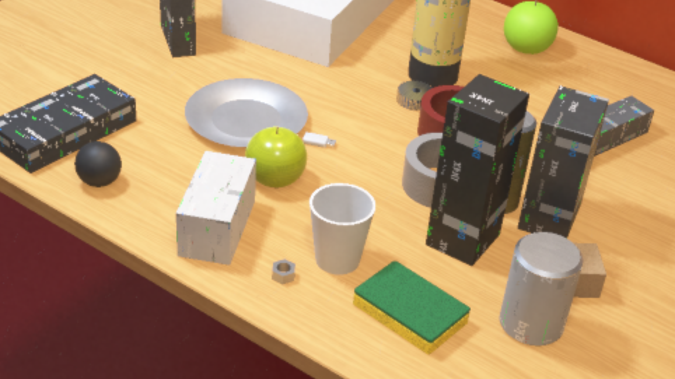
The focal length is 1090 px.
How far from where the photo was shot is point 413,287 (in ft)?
4.013

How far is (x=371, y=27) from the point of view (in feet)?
5.682

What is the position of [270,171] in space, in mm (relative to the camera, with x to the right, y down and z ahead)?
(-82, -22, 1346)

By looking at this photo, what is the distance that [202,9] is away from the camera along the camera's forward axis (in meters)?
1.739

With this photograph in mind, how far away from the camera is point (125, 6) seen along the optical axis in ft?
5.670

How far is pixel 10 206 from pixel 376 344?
5.089 ft

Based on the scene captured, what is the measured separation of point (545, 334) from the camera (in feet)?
3.877

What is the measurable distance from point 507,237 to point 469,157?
0.174 meters

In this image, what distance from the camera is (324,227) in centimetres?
121.9

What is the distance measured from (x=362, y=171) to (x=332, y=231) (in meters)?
0.228

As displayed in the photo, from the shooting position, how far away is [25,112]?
1417 mm

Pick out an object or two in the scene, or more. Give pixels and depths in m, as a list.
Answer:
- gear (412,94): 1.553 m
- box (562,161): 1.274 m
- plate (244,109): 1.517 m

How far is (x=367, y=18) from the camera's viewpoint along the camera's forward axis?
1.717m

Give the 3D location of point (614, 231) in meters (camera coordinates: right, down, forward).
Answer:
(0.351, 0.053, 1.366)

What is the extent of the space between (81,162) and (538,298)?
57.5cm
